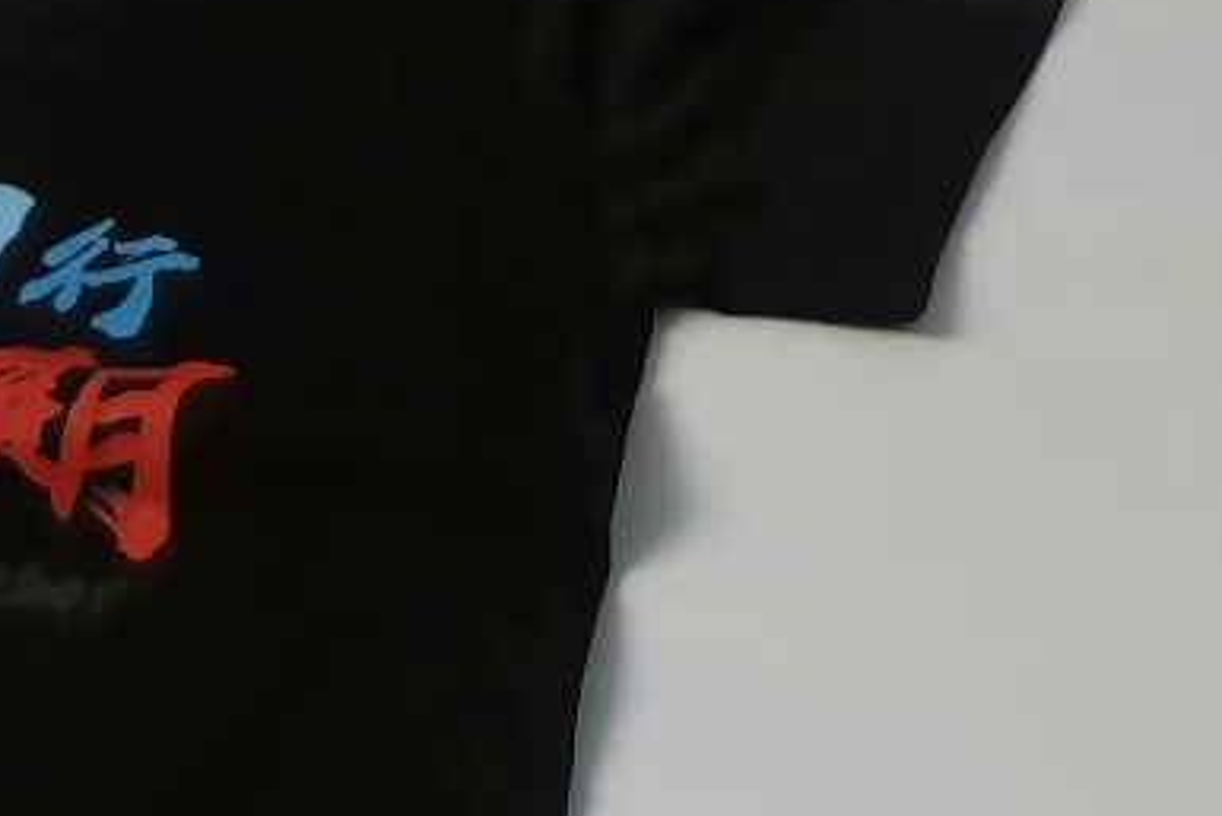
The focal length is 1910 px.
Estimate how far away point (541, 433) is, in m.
0.48
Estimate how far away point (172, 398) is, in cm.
46.9
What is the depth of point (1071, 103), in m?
0.59
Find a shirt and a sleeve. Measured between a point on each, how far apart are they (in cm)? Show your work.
Shirt: at (236, 192), depth ≈ 53.4 cm
Sleeve: at (795, 87), depth ≈ 58.0 cm
Offset across the image ≈ 16.1 cm
Depth offset = 58.0 - 53.4 = 4.6 cm
Straight-line distance = sqrt(offset across the image^2 + depth offset^2) = sqrt(16.1^2 + 4.6^2) = 16.7 cm
